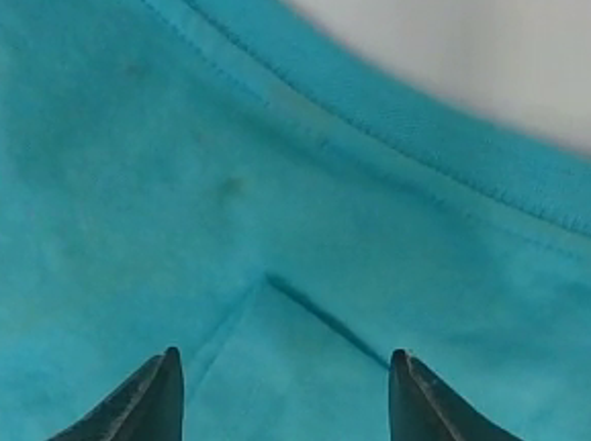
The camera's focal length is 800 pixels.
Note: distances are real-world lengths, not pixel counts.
[request] What's the as-the-crow-flies distance from the spot at pixel (166, 11) to the spot at pixel (258, 360)?
[reply] 8.2 centimetres.
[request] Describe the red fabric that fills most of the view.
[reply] The fabric is turquoise, not red.
[request] How far do you reckon the ribbed neckband seen at (459, 164) is from the turquoise cloth seen at (52, 184)?
[reply] 8.8 centimetres.
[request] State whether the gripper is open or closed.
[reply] Open
[request] Please estimate how far the spot at pixel (450, 333) lies from the spot at pixel (371, 368).
[reply] 2.0 centimetres.
[request] Tell me the distance from the camera to the turquoise cloth seen at (52, 184).
[reply] 16.8 centimetres.
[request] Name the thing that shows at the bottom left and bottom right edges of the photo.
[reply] Dark gripper fingers
